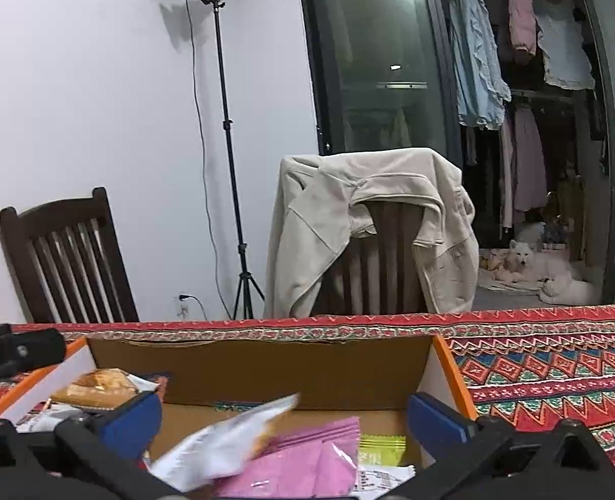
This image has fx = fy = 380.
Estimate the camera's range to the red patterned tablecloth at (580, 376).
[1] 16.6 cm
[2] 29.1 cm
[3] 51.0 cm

[2] 29.1 cm

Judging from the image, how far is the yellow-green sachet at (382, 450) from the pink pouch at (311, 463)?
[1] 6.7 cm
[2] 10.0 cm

[2] 10.0 cm

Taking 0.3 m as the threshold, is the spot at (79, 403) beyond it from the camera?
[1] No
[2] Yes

[1] No

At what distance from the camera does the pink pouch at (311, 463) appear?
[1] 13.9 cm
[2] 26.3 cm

[1] 13.9 cm

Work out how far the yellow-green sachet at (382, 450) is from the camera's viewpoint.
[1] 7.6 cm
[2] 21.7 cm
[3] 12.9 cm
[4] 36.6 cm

[2] 21.7 cm

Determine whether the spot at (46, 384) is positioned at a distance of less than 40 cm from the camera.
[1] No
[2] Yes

[2] Yes

